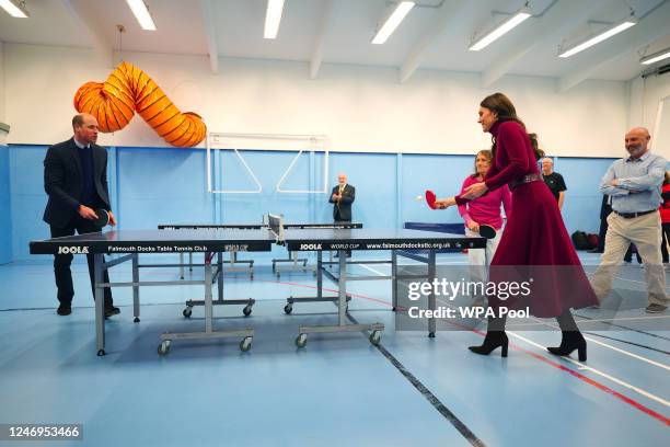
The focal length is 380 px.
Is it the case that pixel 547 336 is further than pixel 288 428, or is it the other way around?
pixel 547 336

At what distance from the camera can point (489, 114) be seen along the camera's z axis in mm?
2422

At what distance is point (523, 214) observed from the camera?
7.47 ft

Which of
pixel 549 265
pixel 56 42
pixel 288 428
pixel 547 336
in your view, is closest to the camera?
pixel 288 428

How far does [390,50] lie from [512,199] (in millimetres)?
7200

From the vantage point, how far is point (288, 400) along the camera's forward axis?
6.44ft

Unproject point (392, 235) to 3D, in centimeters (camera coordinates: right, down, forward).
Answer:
(44, 9, 295)

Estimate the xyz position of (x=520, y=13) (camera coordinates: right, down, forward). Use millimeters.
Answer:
(3227, -3645, 6672)

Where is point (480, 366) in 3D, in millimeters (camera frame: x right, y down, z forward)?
(910, 896, 2406)

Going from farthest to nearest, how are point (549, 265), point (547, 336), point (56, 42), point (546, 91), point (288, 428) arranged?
point (546, 91), point (56, 42), point (547, 336), point (549, 265), point (288, 428)

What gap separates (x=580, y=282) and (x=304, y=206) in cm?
711

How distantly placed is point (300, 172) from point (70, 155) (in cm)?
576

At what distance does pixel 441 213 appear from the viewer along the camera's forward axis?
31.7 ft

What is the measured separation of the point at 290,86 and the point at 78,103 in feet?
13.7

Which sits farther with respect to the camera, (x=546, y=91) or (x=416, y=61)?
(x=546, y=91)

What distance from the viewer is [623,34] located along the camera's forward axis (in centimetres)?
822

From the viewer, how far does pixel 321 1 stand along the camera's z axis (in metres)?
6.98

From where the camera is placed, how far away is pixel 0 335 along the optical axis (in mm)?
2994

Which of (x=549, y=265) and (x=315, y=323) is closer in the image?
(x=549, y=265)

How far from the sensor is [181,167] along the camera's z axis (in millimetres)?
8477

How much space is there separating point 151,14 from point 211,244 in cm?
649

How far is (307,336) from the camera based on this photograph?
9.62ft

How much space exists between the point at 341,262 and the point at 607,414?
169 centimetres
